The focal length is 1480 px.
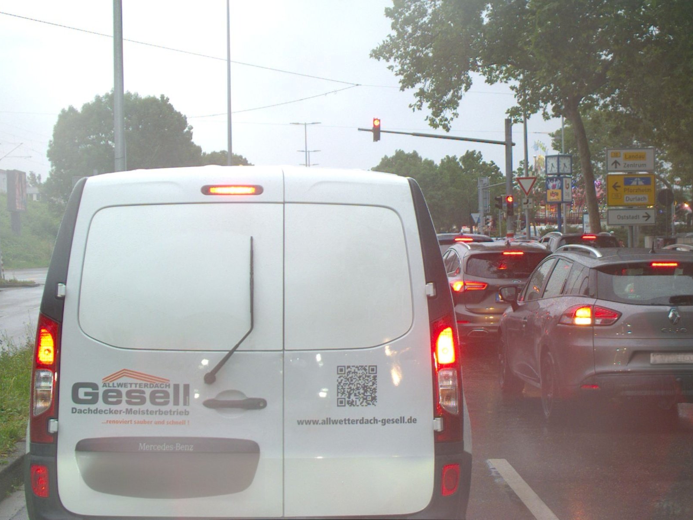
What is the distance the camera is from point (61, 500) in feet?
17.9

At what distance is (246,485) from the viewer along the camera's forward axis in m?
5.44

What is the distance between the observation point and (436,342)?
5.55 meters

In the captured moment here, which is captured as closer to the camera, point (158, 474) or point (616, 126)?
point (158, 474)

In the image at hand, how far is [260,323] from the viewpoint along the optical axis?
5.47 metres

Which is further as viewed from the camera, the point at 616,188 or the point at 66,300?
the point at 616,188

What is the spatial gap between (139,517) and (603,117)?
39.4 metres

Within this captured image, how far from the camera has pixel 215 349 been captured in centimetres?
547

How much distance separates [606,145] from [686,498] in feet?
109

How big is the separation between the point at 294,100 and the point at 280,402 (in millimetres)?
1106

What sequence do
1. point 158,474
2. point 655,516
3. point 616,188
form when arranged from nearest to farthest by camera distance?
point 158,474 → point 655,516 → point 616,188

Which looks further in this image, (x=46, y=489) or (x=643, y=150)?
(x=643, y=150)

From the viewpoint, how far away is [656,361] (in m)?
11.4

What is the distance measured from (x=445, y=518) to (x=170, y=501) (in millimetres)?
1017

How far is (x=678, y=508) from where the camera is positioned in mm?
11365

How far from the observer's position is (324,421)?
547 cm

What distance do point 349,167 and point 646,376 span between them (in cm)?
634

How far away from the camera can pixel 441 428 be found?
5519 millimetres

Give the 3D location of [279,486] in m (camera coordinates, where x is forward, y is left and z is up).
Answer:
(5.46, 0.25, -0.83)

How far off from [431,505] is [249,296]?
102cm

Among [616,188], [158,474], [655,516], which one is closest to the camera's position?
[158,474]

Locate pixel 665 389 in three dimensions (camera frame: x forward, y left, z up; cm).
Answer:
(1127, -241, -97)

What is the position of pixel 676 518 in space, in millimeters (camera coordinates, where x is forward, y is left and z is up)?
(11356, -2518, -1955)
